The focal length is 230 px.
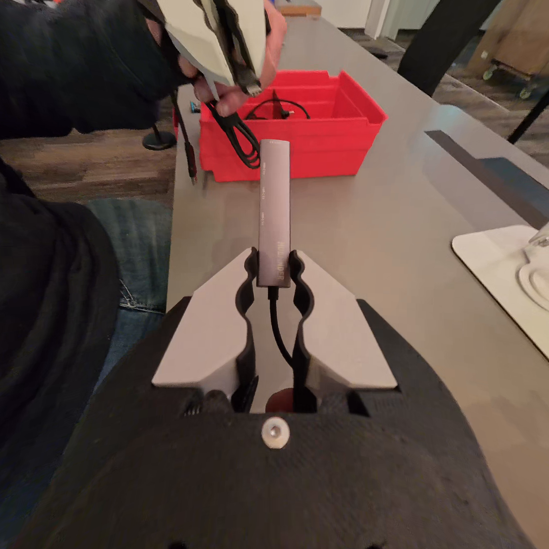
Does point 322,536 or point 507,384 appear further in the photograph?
point 507,384

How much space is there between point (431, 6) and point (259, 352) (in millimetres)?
6124

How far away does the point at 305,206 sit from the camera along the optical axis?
385 millimetres

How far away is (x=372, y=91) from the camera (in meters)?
0.697

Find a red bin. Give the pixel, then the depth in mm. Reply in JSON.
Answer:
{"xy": [297, 142], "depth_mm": 362}

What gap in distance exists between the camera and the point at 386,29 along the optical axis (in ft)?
12.574

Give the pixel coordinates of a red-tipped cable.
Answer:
[190,160]

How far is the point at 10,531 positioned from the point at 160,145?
6.672 ft

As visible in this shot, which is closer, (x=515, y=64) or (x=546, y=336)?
(x=546, y=336)

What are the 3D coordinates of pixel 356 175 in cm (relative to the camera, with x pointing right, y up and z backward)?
(15.7, 19.0, -44.3)

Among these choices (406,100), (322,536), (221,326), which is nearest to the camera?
(322,536)

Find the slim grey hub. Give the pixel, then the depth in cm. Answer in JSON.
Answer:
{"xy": [275, 208], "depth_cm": 15.3}

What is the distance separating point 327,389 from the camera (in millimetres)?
68

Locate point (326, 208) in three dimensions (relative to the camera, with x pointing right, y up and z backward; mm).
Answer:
(88, 110, -385)

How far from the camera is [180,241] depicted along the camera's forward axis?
1.080ft

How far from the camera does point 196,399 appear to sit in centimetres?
6.2

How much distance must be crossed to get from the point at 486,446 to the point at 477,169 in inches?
20.01

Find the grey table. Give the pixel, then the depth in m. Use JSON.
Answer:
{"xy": [386, 267], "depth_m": 0.321}

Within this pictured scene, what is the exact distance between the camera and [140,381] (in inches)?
2.50

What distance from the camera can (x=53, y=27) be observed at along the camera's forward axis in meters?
0.247

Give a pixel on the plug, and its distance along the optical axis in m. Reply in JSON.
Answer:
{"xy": [251, 84], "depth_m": 0.145}

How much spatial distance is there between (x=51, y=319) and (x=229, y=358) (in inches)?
10.21
